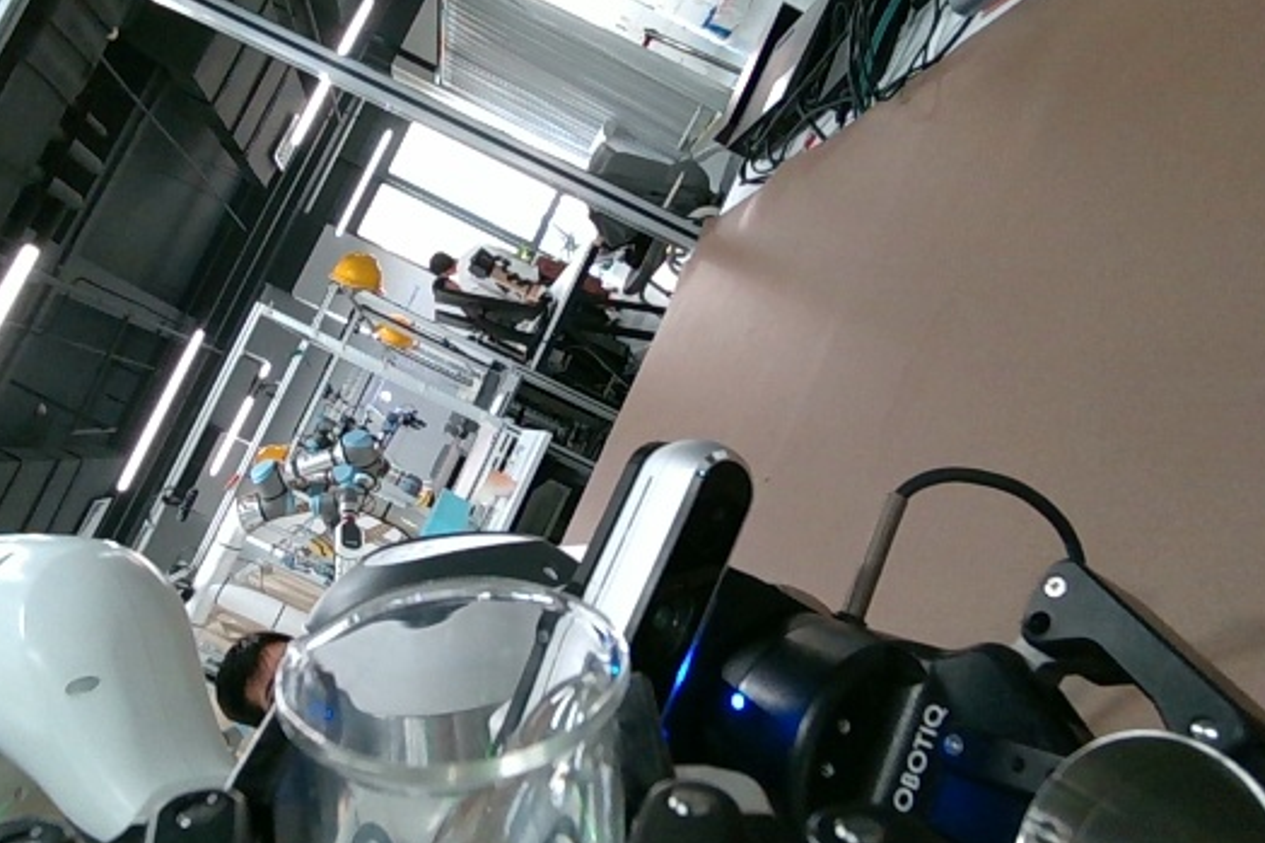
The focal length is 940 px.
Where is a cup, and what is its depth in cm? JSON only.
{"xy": [447, 711], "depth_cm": 15.3}
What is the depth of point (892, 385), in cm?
61.5
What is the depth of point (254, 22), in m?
1.520
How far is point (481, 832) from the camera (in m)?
0.126
